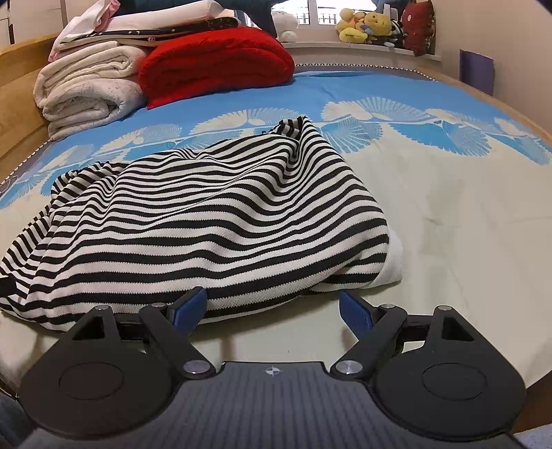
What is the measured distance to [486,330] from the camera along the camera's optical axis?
152 mm

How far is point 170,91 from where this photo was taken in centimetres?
82.8

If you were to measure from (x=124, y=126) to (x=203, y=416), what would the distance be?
0.972 metres

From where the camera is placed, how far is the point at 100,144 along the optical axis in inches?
25.97

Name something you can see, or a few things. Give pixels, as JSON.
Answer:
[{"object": "stacked bedding", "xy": [145, 20]}]

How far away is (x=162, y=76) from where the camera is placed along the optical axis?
0.765 meters

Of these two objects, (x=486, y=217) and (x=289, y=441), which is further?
(x=486, y=217)

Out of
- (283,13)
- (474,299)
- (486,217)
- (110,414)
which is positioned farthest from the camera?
(283,13)

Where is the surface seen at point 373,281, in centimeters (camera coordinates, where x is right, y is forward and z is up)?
(7.9, 19.5, -4.1)

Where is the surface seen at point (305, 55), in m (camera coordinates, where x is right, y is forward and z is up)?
(0.163, 1.158, 0.952)

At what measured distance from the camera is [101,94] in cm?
73.2

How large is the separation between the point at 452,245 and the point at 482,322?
9.2 cm

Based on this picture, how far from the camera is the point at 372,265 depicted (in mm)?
193

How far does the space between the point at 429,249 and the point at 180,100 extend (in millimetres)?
970

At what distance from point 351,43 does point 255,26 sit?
606 mm

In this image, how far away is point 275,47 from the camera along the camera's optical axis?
30.17 inches

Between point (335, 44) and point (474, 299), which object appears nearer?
point (474, 299)

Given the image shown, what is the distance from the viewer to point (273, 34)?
86.7 centimetres
